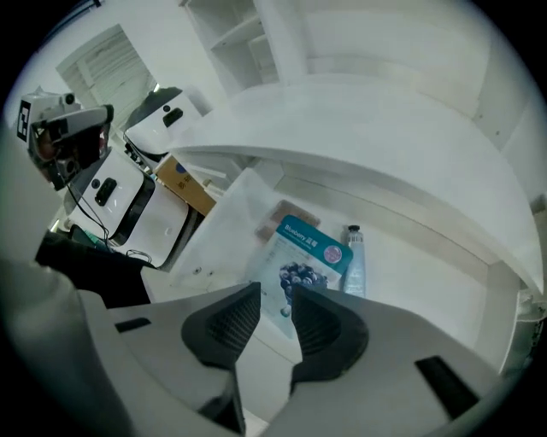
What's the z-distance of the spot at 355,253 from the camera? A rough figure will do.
~161 mm.
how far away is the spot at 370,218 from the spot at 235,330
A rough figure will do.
~240 mm.
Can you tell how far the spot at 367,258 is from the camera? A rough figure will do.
~167 mm.
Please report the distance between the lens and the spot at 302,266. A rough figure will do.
~171 mm.
